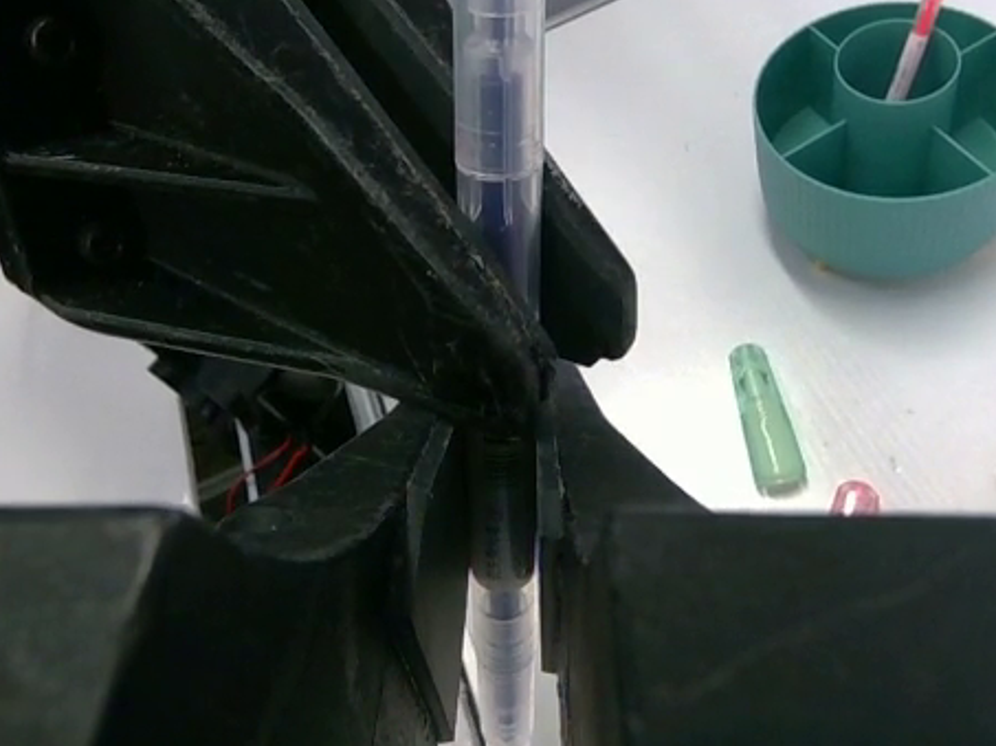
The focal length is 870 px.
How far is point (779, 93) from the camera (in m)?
0.515
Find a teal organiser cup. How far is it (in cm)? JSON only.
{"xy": [933, 174], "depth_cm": 46.5}
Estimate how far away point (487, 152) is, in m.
0.100
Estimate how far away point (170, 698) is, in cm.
3.0
